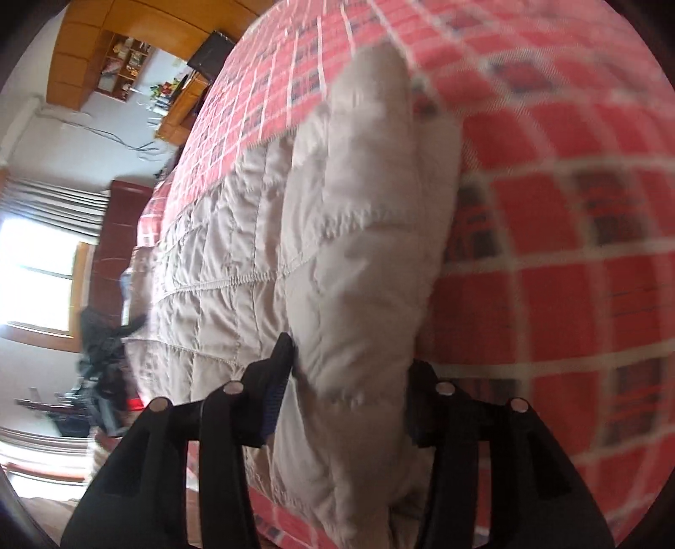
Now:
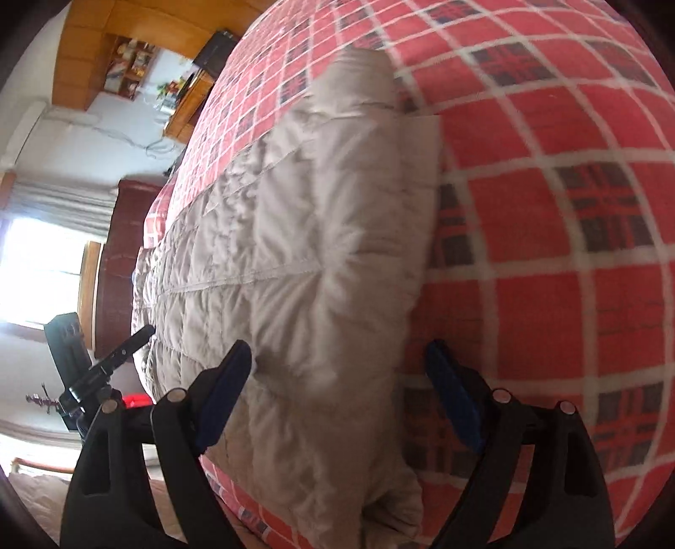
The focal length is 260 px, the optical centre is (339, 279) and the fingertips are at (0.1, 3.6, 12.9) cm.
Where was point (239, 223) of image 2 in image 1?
[266, 219]
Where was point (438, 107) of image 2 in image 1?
[456, 111]
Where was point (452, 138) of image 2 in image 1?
[471, 142]
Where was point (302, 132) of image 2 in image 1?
[326, 128]
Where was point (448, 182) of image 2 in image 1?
[471, 183]
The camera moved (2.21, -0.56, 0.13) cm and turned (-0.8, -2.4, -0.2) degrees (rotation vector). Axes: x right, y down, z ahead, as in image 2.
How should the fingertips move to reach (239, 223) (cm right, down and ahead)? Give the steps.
Match in image 1: (266, 219)
Lens distortion: too large to triangulate
Depth ≈ 16.3 cm
Right of the camera ≈ -6.8 cm
Down from the camera ≈ -3.8 cm
From the fingertips = (right, down, depth) - fingertips = (-6.8, -3.8, 16.3) - (0.1, 3.6, 12.9) = (-6.9, -7.4, 3.4) cm
Between the fingers? no
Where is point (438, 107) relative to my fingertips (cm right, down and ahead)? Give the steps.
Match in image 1: (456, 111)
Lens distortion: too large to triangulate
Depth ≈ 11.7 cm
Right of the camera ≈ 5.7 cm
Down from the camera ≈ -9.9 cm
From the fingertips = (right, down, depth) - fingertips = (5.7, -9.9, 11.7) - (0.1, 3.6, 12.9) = (5.6, -13.5, -1.2) cm
Between the fingers? no
